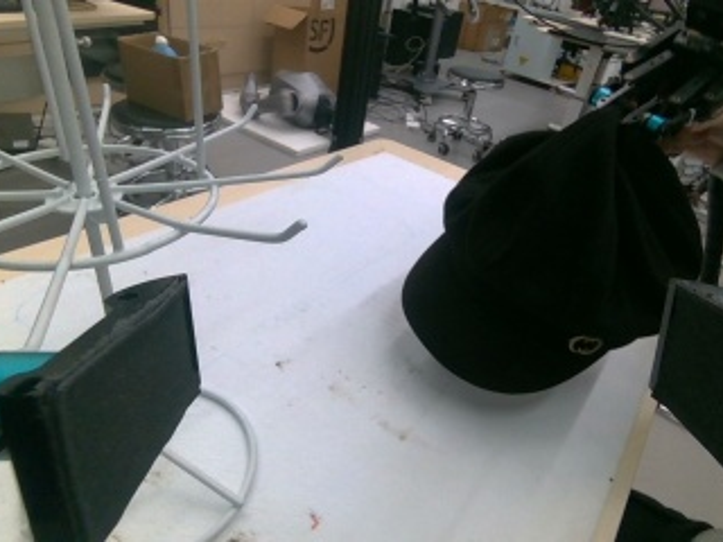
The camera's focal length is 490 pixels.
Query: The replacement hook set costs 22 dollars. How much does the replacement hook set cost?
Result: 22 dollars
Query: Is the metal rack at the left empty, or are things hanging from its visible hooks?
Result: Empty
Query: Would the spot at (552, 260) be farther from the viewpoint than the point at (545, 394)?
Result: nope
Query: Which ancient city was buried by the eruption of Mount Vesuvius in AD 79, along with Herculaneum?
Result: Pompeii
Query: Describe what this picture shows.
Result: A robot gripper's view of a black cap above a white-topped table beside a pale metal rack with hooks, with boxes, stools and equipment in the cluttered room behind.
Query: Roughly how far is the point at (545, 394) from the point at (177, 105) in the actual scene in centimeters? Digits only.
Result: 120.7
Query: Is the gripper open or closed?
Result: The gripper is open, with its two jaws wide apart.
